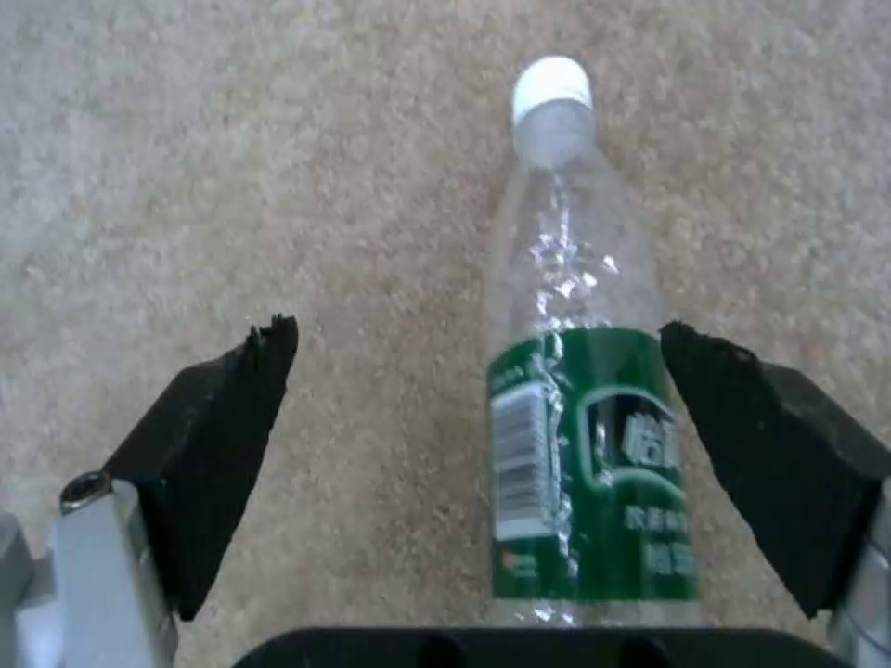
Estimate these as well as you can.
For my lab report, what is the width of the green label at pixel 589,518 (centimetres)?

4.9 centimetres, roughly.

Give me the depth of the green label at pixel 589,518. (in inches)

4.3 inches from the camera.

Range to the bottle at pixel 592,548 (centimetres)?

About 10.8 centimetres from the camera.

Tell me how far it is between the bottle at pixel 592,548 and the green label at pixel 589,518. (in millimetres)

Somewhere around 5 millimetres.

